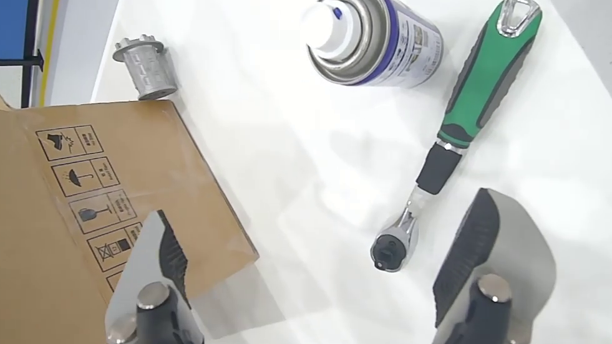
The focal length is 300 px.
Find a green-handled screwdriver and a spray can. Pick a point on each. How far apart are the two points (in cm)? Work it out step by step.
Green-handled screwdriver: at (507, 36), depth ≈ 16.2 cm
Spray can: at (360, 36), depth ≈ 13.1 cm
Offset in the image plane ≈ 8.7 cm
Depth offset = 16.2 - 13.1 = 3.1 cm
Straight-line distance = √(offset in the image plane² + depth offset²) = √(8.7² + 3.1²) = 9.2 cm
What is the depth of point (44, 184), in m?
0.25
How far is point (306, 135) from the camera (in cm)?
28.9
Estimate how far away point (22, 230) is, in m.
0.22
